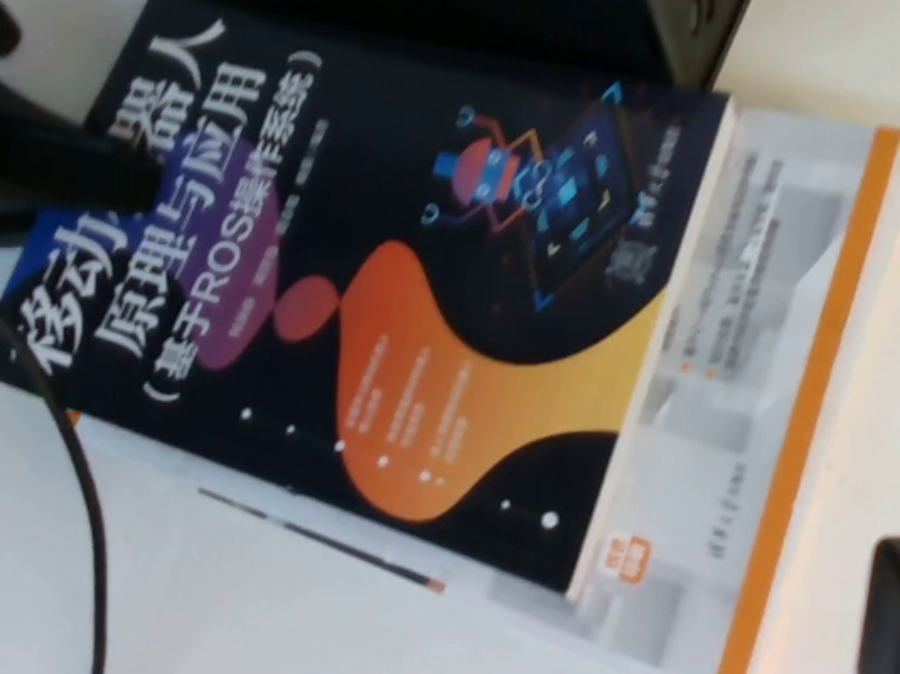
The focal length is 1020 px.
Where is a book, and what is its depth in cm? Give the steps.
Pixel: (391, 295)
Opposite edges: (280, 484), (423, 48)
Apparent span = √((423 − 280)² + (484 − 48)²) = 459 px
Real span ≈ 16.6 cm
Distance = focal length × real span / apparent span = 1020 × 16.6 / 459 = 36.9 cm
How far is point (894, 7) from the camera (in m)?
0.377
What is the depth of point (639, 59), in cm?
34.4
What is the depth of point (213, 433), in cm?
36.1
